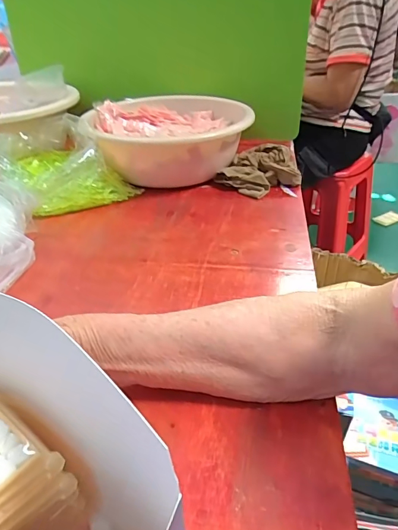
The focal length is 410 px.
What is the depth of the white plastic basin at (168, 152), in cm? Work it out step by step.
Opposite edges: (85, 124), (255, 113)
Physical span ≈ 28.9 cm
Span in pixels = √((255 − 85)² + (124 − 113)²) = 170 px
Distance = focal length × physical span / span in pixels = 410 × 28.9 / 170 = 69.7 cm
